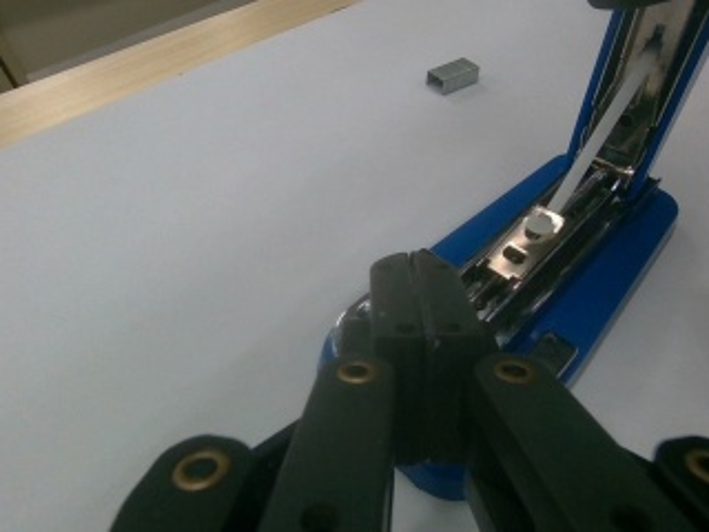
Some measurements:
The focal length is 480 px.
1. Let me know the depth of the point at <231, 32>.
33.7 centimeters.
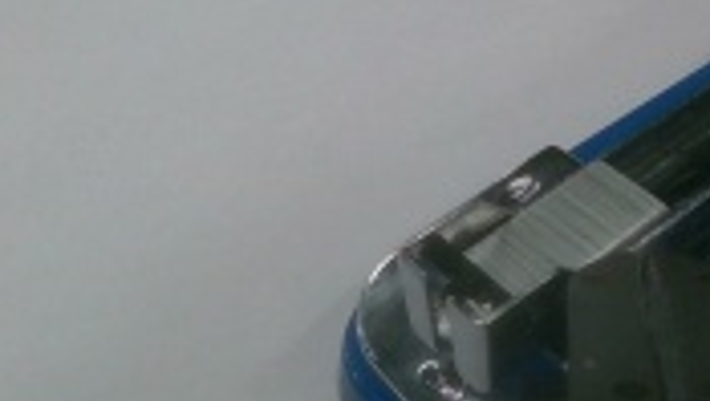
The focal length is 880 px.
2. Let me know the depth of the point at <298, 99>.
18.4 centimeters.
